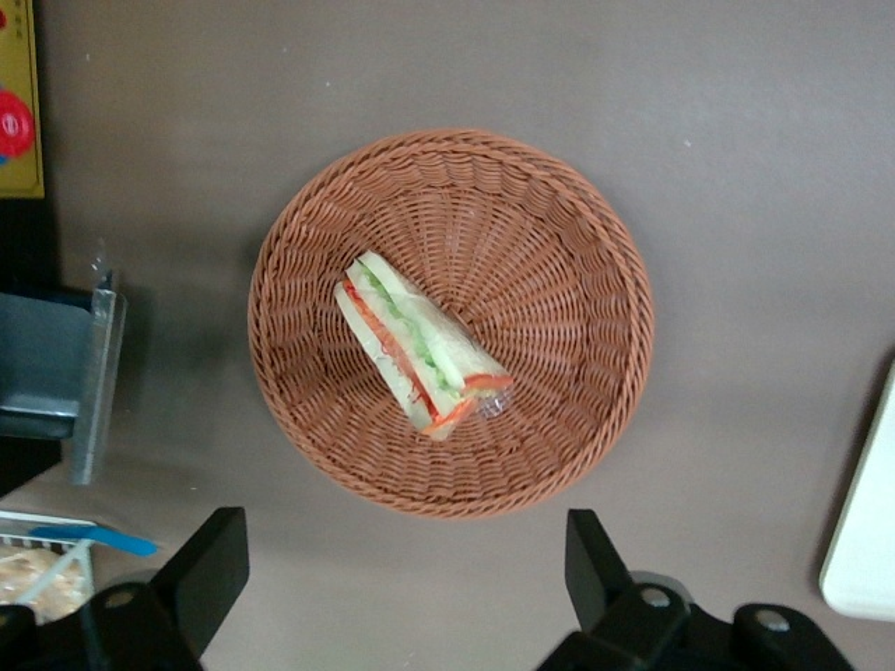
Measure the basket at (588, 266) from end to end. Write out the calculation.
Actual size ≈ 29.1 cm
Opposite edges: (251, 353), (651, 296)
Size in pixels = √((651 - 251)² + (353 - 296)²) = 404 px
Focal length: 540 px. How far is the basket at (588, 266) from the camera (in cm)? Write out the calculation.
Depth = focal length · actual size / size in pixels = 540 · 29.1 / 404 = 38.9 cm
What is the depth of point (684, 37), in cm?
37.3
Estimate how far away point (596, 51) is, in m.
0.379
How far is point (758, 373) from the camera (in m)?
0.440
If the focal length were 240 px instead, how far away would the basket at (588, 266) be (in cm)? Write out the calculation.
Depth = focal length · actual size / size in pixels = 240 · 29.1 / 404 = 17.3 cm
